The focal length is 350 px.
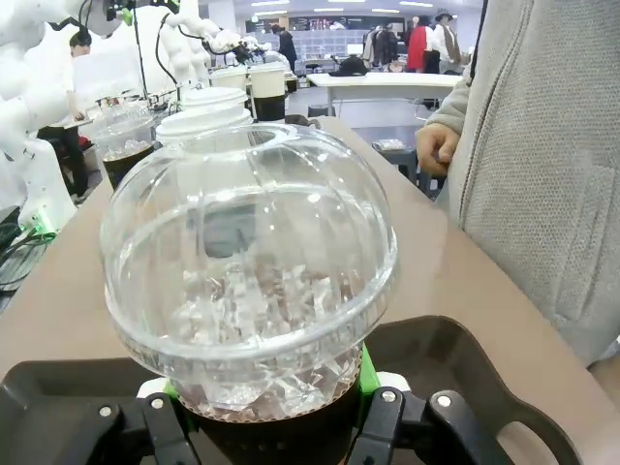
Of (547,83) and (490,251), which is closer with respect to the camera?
(547,83)

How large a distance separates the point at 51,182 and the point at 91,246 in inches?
19.27

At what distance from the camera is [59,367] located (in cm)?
22.0

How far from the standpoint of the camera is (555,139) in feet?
0.877

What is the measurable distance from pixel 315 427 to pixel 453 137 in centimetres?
47.2

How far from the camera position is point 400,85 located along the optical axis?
1.829 meters

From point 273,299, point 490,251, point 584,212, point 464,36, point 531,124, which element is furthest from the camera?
point 464,36

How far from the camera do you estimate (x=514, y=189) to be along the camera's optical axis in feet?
1.075

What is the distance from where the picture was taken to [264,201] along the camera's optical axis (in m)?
0.089

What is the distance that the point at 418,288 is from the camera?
325 mm

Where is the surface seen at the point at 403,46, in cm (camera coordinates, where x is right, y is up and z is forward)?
(189.5, 395.9, 621.9)

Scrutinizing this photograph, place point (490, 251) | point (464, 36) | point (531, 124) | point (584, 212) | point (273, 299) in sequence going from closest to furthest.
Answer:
1. point (273, 299)
2. point (584, 212)
3. point (531, 124)
4. point (490, 251)
5. point (464, 36)

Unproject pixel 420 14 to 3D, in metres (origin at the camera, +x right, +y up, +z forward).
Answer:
(2.024, 4.166, 5.258)

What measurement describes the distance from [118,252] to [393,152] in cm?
224.5

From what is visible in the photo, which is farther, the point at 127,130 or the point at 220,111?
the point at 127,130

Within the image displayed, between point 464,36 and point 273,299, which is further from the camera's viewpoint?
point 464,36

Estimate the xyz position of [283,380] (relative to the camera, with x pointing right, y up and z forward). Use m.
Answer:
(-0.007, -0.038, 0.091)

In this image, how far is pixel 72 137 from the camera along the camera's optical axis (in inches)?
103.85

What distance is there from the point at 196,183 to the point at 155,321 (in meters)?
0.038

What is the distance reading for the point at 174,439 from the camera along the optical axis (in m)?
0.081

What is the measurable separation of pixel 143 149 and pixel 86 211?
9.19 inches

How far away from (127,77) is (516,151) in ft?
8.531

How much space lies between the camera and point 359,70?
6.618ft
